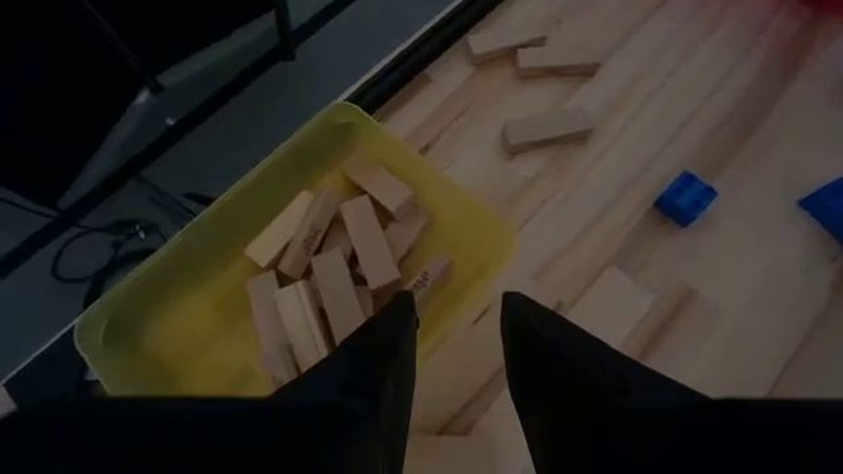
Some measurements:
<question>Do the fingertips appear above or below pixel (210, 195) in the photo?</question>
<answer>Below</answer>
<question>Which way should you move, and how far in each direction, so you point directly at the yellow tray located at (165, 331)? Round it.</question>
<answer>Left: 22 cm, down: 13 cm</answer>
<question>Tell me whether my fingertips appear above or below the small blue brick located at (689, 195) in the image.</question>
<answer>Below</answer>
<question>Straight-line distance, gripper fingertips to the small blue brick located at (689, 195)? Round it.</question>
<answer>31 cm</answer>
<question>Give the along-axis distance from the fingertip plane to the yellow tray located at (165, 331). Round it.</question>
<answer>20 cm</answer>
